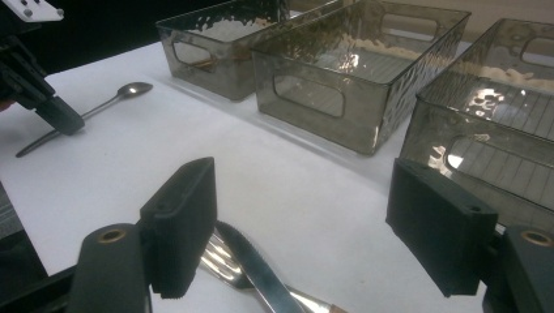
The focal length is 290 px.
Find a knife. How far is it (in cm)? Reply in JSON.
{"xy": [272, 290], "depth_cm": 16.9}
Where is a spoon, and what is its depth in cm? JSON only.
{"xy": [133, 89], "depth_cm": 39.6}
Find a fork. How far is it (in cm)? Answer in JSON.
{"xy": [224, 266], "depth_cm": 19.3}
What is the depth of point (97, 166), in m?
0.28
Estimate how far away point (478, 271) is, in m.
0.07
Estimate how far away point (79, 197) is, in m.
0.25
